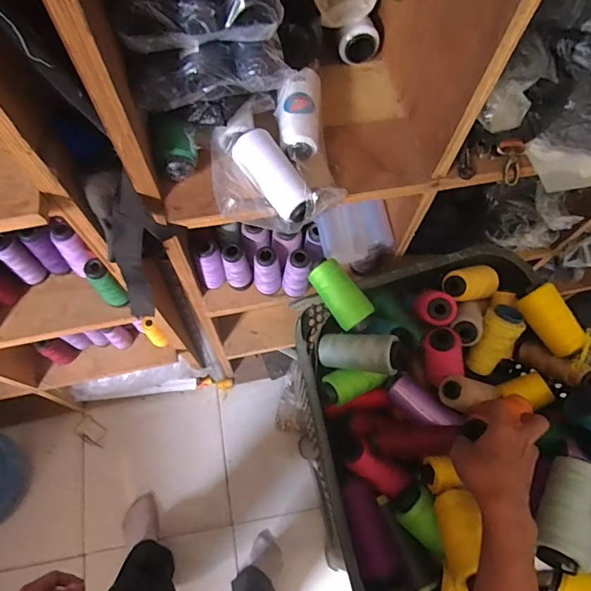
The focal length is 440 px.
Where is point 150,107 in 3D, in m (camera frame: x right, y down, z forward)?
(-0.145, -0.189, 0.443)

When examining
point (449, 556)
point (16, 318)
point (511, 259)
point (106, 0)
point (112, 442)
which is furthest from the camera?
point (112, 442)

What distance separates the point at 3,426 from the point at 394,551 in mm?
1068

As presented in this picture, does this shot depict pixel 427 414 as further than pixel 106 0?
Yes

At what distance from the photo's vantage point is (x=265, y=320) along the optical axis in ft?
3.447

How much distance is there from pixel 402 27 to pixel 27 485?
137.2 cm

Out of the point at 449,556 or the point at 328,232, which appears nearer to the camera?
the point at 449,556

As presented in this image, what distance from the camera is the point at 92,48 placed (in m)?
0.328

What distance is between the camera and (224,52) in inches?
16.76

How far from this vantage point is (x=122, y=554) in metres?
1.154

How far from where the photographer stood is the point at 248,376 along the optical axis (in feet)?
4.350

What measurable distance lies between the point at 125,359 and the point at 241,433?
0.440 meters

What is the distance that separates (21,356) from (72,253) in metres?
0.376

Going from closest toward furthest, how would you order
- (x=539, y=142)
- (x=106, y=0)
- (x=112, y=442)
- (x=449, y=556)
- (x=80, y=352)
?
(x=106, y=0) → (x=449, y=556) → (x=539, y=142) → (x=80, y=352) → (x=112, y=442)

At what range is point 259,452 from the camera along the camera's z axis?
1.290 metres

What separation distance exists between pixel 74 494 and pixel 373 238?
1.114m

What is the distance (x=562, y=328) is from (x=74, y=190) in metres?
0.632

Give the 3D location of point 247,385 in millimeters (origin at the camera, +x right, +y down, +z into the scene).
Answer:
(-145, 273, 1332)

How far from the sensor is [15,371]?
941 mm

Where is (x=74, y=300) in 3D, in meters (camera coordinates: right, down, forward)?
(-0.385, 0.008, 0.768)

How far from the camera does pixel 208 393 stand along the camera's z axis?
52.59 inches

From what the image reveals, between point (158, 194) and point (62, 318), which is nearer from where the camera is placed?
point (158, 194)

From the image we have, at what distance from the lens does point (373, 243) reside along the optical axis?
694mm
